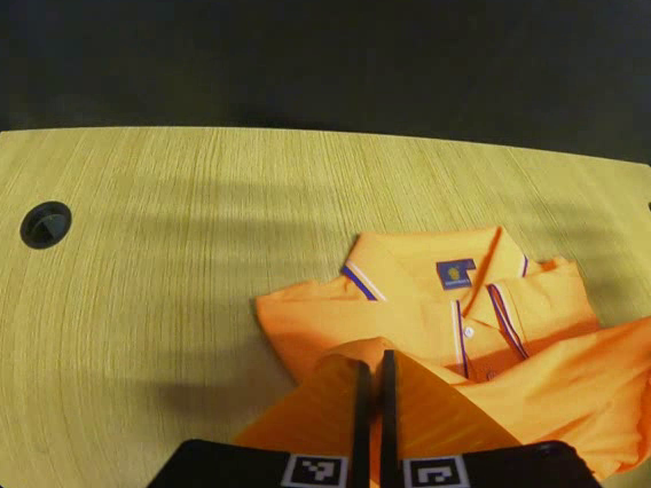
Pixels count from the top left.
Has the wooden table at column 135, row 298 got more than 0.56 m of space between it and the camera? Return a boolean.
false
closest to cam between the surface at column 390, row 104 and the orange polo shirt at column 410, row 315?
the orange polo shirt at column 410, row 315
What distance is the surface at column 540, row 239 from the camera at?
0.349 m
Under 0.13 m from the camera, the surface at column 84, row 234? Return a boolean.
false
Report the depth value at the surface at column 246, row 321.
0.261 m
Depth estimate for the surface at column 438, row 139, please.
0.419 m
